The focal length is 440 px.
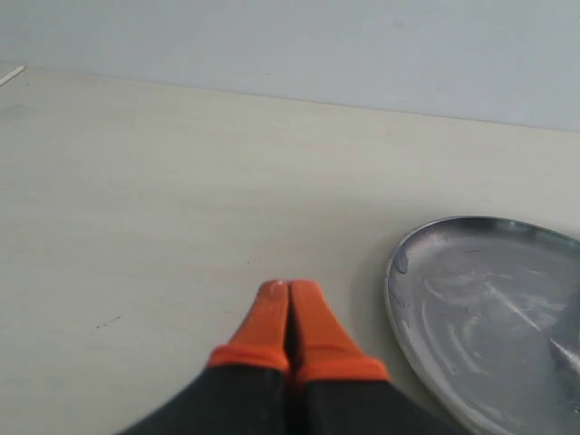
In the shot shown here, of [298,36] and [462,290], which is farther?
[298,36]

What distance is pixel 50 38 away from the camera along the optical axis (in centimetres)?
61.7

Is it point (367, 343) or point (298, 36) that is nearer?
point (367, 343)

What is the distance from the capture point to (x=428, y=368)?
0.299 m

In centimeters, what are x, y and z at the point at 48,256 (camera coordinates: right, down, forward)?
(-18.6, 4.6, 35.0)

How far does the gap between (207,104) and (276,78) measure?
0.109 meters

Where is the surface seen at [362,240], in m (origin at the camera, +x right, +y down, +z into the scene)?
(0.069, 0.040, 0.410)

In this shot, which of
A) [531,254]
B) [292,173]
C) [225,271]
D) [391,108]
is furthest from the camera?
[391,108]

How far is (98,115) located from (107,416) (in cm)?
39.0

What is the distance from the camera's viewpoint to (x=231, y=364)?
0.077 meters

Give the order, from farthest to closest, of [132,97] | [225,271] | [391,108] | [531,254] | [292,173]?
[391,108], [132,97], [292,173], [531,254], [225,271]

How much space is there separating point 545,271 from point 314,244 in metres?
0.203

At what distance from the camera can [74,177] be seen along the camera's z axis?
1.439 feet

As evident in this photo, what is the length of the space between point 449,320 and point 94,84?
53.8cm

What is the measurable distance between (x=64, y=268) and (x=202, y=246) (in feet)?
0.343

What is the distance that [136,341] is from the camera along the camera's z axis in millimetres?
298

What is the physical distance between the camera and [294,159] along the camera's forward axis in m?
0.518

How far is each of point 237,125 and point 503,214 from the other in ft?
1.070

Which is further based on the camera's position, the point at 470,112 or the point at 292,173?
the point at 470,112

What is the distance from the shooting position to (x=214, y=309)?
0.327 m

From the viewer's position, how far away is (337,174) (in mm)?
501

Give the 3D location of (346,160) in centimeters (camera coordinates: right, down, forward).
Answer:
(6.9, -4.3, 52.8)

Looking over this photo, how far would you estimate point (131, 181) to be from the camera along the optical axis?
0.444 metres
